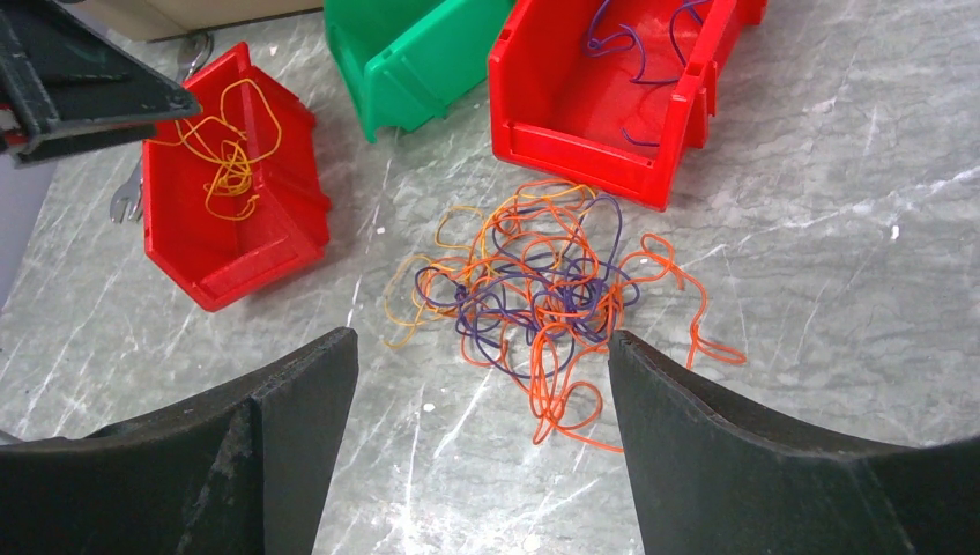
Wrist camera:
Relative to the gripper, how far over to the left or right is the large red bin at (566, 101)? Give it in inches. No need to be exact. Digits only. Positive means right. +2
How far is the small red bin at (209, 242) from my fingertips? Give it in inches. No need to be exact. Digits only. 15
How far in the gripper's pointing direction does the large red bin at (566, 101) lie beyond the fingertips? Give it in inches. No need to be exact. Digits only. 10
Would you say the green bin at (409, 45) is less than 20 in from the gripper's fingertips? (Y/N) Y
